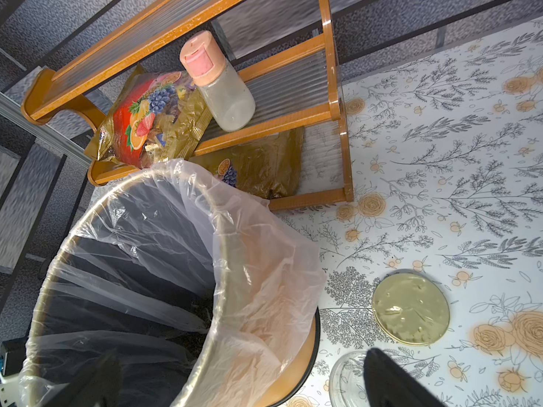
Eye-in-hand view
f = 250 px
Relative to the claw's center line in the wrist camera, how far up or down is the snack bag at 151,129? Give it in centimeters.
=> up by 3.5
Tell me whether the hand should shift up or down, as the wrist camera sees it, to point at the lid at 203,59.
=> up
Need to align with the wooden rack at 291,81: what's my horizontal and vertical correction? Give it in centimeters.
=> right by 7.3, up by 9.9
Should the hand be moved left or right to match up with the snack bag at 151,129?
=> left
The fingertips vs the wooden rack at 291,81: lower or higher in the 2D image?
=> lower
